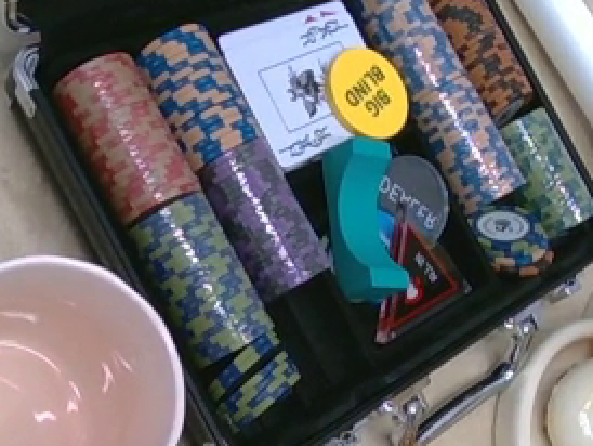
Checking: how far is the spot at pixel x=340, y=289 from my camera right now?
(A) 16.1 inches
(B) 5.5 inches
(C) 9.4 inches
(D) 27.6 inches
A

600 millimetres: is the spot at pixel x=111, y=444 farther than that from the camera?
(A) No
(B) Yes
A

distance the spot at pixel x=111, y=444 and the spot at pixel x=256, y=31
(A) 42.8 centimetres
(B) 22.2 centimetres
B

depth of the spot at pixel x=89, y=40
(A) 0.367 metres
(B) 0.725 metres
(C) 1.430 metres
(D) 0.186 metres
A

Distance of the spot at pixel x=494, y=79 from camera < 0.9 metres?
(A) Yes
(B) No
A

